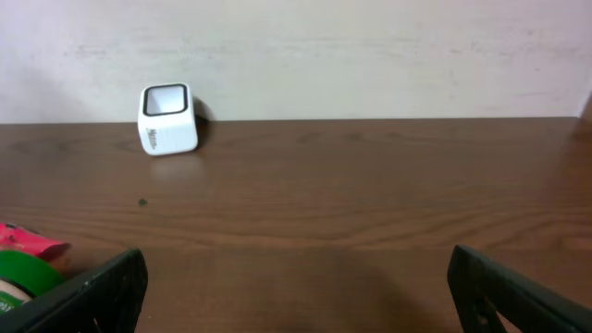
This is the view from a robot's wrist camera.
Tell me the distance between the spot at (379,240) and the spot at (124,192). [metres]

About 0.344 m, straight-line.

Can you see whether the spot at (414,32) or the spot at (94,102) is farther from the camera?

The spot at (94,102), by depth.

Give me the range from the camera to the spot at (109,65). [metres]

It's roughly 0.571 m from the lens.

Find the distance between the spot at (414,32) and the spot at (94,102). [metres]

I get 0.638 m.

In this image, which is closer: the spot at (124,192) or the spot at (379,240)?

That would be the spot at (379,240).

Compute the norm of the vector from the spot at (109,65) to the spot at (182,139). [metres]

It comes to 0.242 m.

